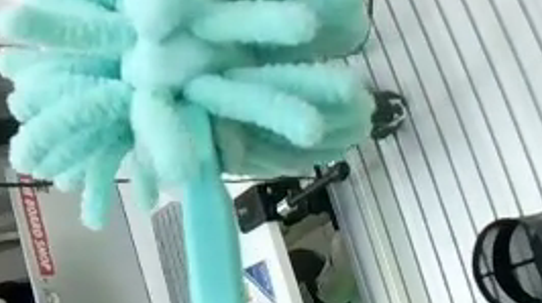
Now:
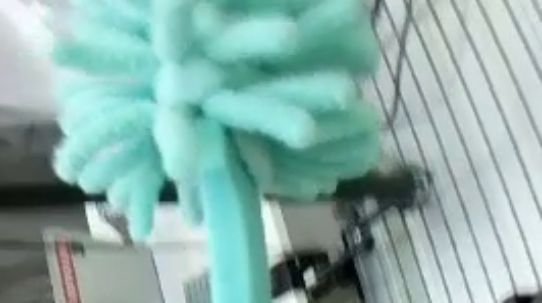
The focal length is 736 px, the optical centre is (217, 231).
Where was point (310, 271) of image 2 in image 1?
[283, 201]
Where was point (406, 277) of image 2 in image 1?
[381, 202]
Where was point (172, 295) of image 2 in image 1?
[140, 230]
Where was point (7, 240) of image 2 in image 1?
out of view
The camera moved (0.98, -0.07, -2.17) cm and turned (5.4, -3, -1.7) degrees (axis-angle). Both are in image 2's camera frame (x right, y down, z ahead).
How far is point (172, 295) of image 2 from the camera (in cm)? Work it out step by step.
In image 1: (140, 230)
Lens distortion: small
With the camera's turn undone = (140, 230) rotated by (-5.4, 3, 1.7) degrees = (178, 298)
Shift in x = 178 - 172 = 6 px, too small to triangulate
Depth by eye: about 109.3 cm
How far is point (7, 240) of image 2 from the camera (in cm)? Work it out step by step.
In image 1: out of view, so can't triangulate
Depth by eye: about 272.5 cm
